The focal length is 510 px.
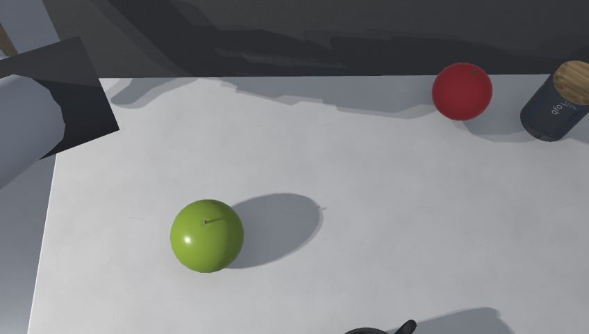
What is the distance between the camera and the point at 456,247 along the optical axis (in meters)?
0.61

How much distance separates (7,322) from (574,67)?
1.28 m

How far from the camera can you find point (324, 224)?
0.61 meters

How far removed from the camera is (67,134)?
32.7 cm

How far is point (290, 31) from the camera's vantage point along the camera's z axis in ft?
2.32

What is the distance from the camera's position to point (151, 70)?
29.72 inches

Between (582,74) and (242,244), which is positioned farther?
(582,74)

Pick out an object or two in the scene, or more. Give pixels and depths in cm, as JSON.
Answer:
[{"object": "jar", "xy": [558, 102], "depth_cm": 63.4}]

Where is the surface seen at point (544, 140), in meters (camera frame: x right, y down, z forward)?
(0.340, -0.036, 0.692)

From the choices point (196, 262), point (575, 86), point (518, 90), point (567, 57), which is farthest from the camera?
point (567, 57)

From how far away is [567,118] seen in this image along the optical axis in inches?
25.42

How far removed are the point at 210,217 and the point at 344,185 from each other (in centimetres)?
19.1

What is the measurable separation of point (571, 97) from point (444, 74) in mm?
151

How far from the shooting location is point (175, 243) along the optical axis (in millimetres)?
531

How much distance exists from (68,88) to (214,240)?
0.25 meters

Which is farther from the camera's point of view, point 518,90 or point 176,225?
point 518,90

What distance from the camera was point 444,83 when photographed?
0.66 metres

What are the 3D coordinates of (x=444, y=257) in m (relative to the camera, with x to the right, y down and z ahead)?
(0.179, 0.107, 0.608)
